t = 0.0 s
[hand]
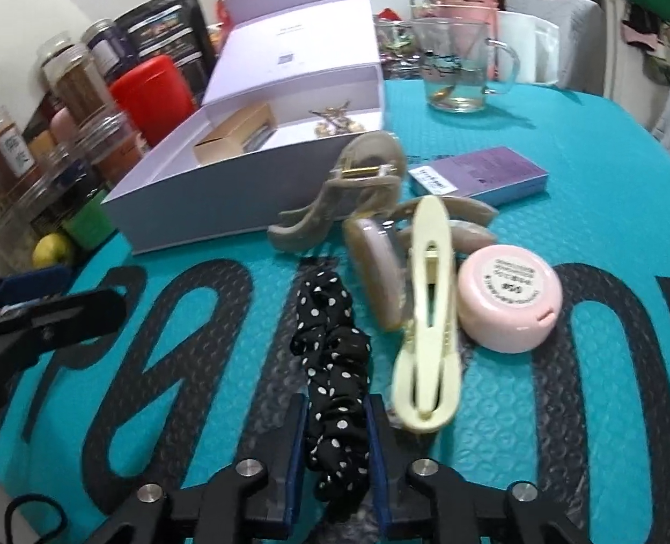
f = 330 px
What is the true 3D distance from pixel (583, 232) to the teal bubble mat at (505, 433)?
Just about 14.1 centimeters.

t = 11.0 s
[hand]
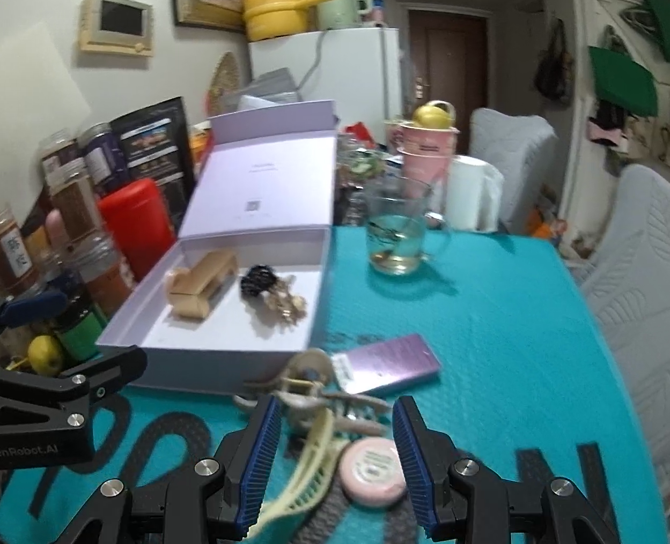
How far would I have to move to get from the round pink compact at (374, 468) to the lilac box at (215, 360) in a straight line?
roughly 15.3 centimeters

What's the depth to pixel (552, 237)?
It's 169.4 centimeters away.

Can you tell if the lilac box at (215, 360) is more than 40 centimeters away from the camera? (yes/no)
No

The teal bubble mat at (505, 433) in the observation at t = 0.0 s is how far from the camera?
I'd estimate 10.2 centimeters.

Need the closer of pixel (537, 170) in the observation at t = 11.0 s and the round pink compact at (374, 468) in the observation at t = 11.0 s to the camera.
Going with the round pink compact at (374, 468) in the observation at t = 11.0 s.

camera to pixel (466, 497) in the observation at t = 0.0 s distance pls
Approximately 5.7 centimeters.

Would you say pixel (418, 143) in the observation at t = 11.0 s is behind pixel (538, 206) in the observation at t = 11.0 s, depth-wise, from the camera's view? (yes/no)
No

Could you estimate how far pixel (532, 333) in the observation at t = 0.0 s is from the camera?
I'd say 11.1 centimeters.

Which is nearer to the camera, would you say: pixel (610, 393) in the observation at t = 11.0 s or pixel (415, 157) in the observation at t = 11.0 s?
The nearer one is pixel (610, 393) in the observation at t = 11.0 s.

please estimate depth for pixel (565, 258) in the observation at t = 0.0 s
Approximately 15.3 centimeters.

